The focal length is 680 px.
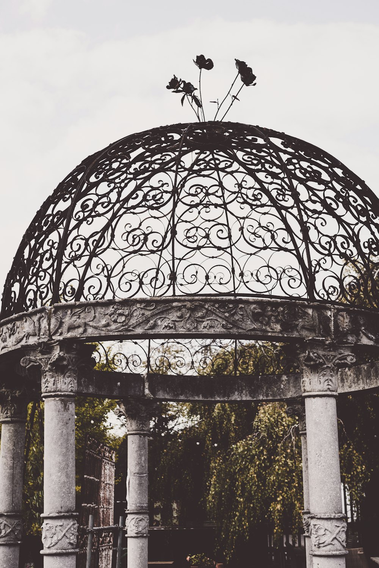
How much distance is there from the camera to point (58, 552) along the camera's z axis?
8602mm

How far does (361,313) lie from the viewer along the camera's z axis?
382 inches

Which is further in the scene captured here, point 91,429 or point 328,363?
point 91,429

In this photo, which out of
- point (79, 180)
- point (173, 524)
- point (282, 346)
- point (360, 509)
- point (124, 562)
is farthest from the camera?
point (173, 524)

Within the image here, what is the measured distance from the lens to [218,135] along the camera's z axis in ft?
34.9

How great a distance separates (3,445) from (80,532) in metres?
2.01

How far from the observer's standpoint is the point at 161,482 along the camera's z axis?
3200cm

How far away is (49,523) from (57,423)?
1256 millimetres

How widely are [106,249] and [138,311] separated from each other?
106cm

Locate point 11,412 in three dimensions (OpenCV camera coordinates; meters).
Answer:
(-3.06, 2.21, 11.65)

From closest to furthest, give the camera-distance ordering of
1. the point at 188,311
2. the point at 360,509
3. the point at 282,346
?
the point at 188,311 → the point at 282,346 → the point at 360,509

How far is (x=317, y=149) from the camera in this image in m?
11.1

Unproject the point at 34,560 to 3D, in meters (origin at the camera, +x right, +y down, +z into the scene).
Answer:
(-5.55, 9.91, 24.23)

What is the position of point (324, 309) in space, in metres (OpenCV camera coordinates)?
(1.89, 0.35, 9.45)

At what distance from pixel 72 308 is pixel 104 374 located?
446cm

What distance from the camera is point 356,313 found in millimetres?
9641

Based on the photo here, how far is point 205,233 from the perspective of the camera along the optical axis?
32.3 feet

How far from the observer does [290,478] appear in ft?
63.1

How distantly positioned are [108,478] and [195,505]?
17.9m

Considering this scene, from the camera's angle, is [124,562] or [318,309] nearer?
[318,309]

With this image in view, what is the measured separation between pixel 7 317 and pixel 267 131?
201 inches

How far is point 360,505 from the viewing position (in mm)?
19828

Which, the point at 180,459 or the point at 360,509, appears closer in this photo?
the point at 360,509
